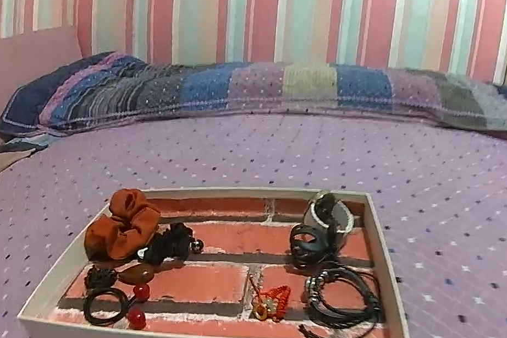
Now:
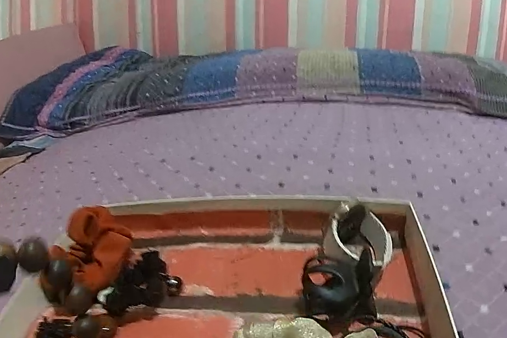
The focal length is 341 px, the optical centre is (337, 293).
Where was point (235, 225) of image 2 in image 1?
[238, 209]
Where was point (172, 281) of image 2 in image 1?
[196, 242]
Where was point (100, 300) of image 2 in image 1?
[139, 255]
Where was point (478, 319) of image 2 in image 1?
[413, 271]
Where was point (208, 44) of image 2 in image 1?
[200, 55]
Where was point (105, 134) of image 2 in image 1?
[108, 135]
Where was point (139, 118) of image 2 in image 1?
[139, 122]
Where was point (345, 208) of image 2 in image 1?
[320, 196]
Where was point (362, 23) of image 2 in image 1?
[343, 40]
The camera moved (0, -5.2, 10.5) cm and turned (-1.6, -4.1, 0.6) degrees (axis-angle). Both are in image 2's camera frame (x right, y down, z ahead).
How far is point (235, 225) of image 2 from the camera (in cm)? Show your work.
Match in image 1: (238, 209)
Lens distortion: too large to triangulate
Depth ≈ 30.7 cm
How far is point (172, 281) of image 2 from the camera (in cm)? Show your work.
Match in image 1: (196, 242)
Lens distortion: too large to triangulate
Depth ≈ 23.5 cm
